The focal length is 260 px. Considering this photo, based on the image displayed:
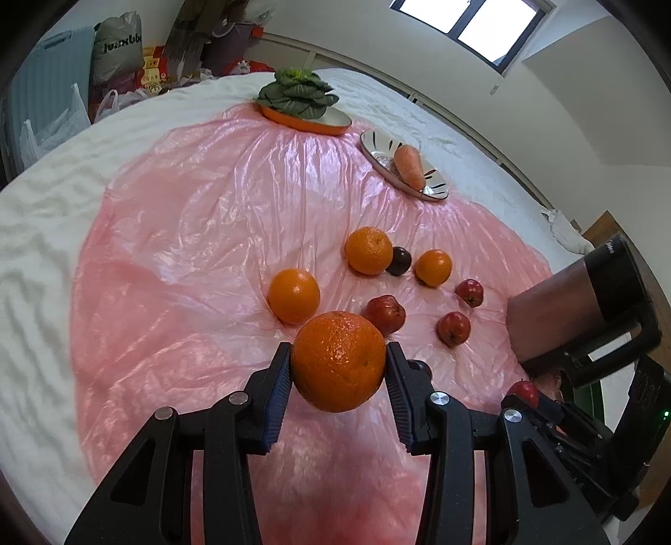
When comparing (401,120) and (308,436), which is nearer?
(308,436)

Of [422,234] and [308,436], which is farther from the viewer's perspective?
[422,234]

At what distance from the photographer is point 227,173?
21.1 centimetres

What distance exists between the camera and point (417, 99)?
142.4 centimetres

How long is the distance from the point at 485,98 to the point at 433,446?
203.9cm

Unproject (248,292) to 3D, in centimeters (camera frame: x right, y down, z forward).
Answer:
(-6.0, 0.7, 16.7)

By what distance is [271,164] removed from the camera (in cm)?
24.3

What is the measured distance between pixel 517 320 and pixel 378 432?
0.29 meters

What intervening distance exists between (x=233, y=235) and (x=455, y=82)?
6.297ft

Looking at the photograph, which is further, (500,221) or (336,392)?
(500,221)

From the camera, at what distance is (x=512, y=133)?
1318 mm

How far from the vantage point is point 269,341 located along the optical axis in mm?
154

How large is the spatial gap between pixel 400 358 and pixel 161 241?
0.559 ft

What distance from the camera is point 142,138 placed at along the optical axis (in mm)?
195

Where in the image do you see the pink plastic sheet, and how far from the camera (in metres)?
(188,252), 0.158 metres

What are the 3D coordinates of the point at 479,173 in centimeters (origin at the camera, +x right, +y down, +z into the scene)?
(50.0, -38.2, 74.2)

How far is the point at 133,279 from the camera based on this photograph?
0.415ft

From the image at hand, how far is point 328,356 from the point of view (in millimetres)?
95
